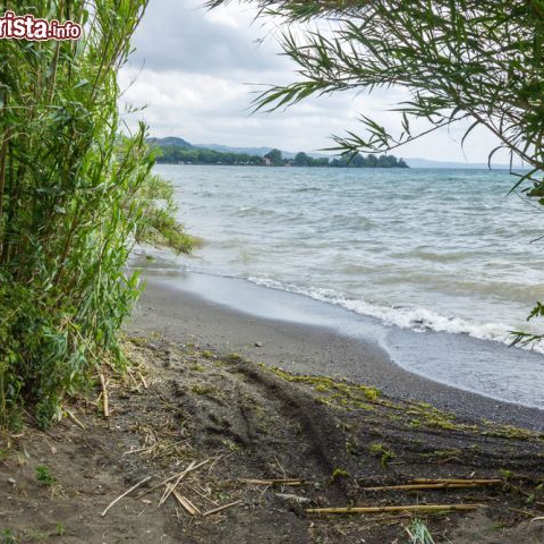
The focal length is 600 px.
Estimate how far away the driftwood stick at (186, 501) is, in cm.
305.1
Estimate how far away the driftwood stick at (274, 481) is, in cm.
328.9
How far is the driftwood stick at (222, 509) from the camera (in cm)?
306.1
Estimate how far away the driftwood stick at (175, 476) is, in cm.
329.0
